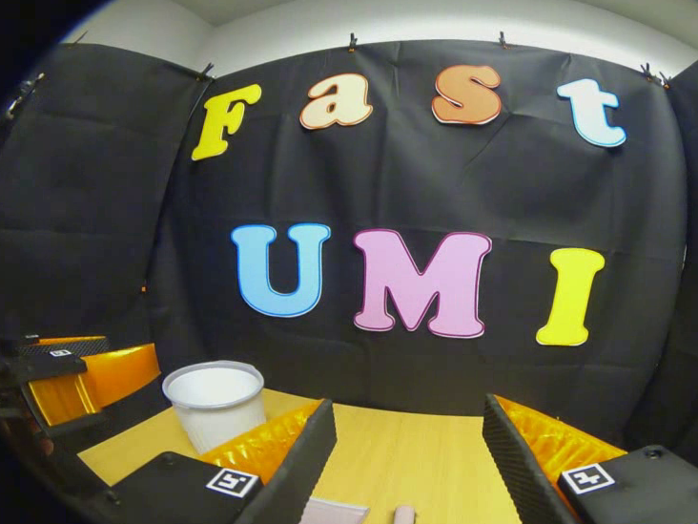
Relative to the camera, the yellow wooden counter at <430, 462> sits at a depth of 48.6cm.
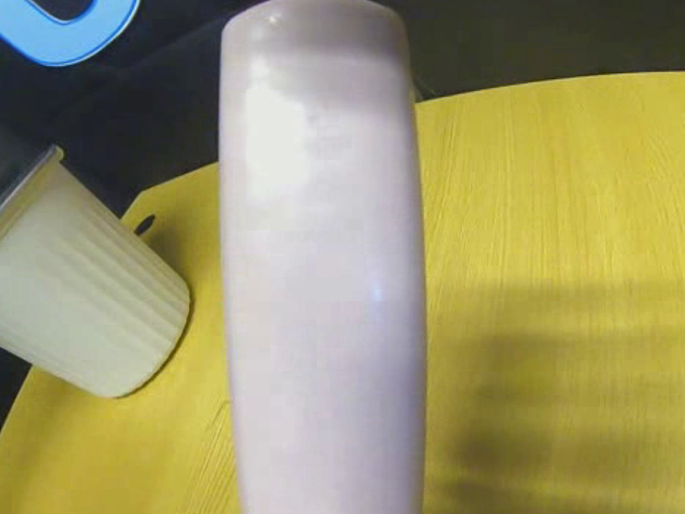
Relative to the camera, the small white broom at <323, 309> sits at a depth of 8.5cm.
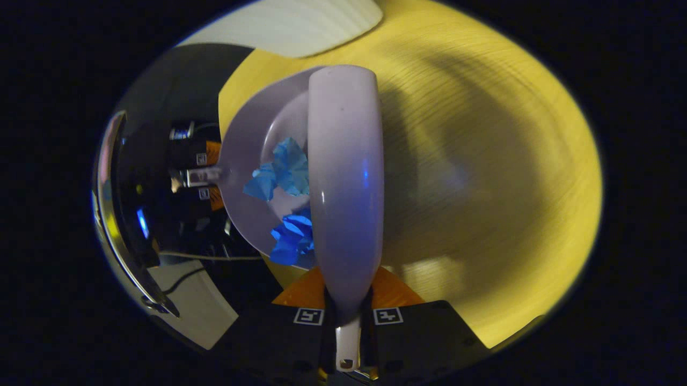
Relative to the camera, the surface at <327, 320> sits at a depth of 6.3cm.
